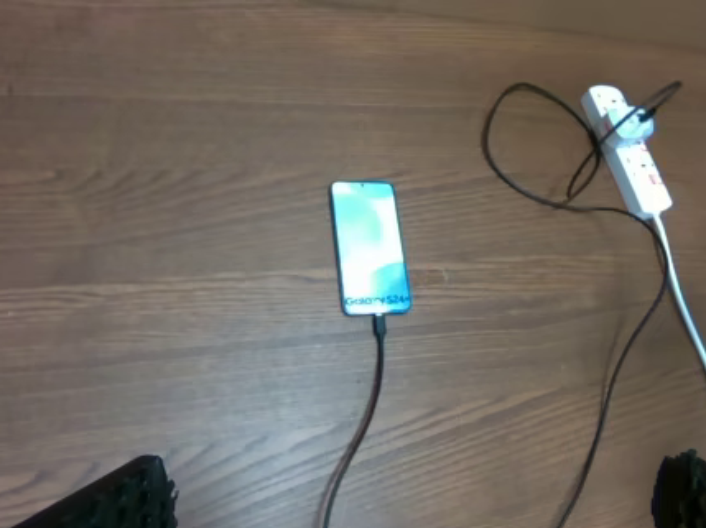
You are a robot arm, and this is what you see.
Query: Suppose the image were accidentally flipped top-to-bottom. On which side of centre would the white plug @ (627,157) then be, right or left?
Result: right
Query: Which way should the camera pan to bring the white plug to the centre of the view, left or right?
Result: right
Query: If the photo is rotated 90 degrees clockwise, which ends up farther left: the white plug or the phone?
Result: the phone
